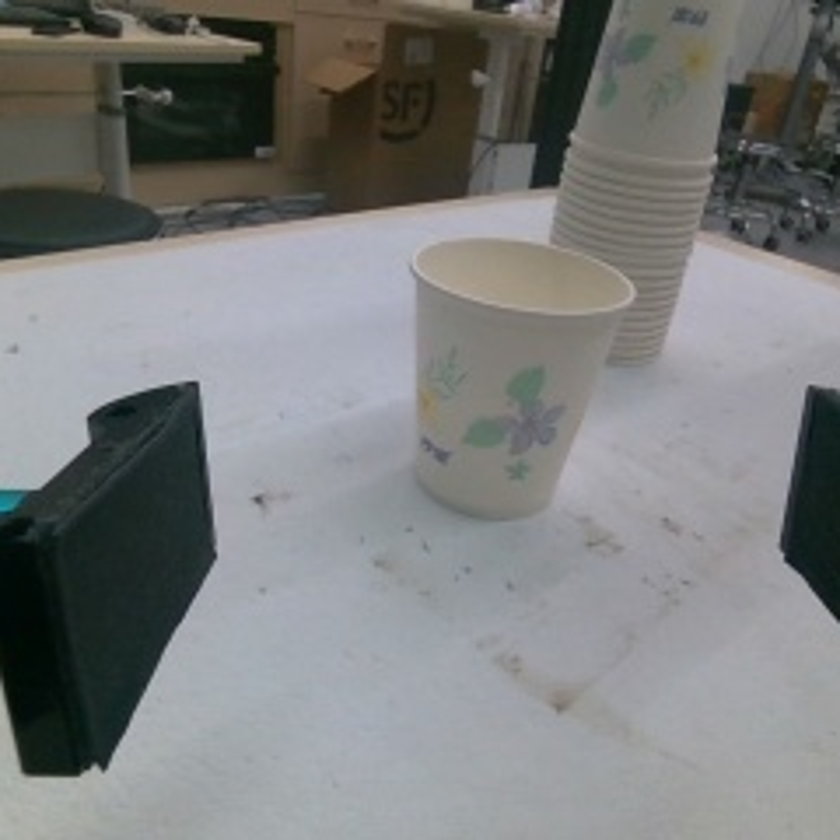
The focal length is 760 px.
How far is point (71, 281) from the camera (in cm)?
40.4
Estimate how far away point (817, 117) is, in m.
3.614
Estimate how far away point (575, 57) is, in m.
1.353
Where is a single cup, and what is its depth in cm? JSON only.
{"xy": [516, 376], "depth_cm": 23.1}
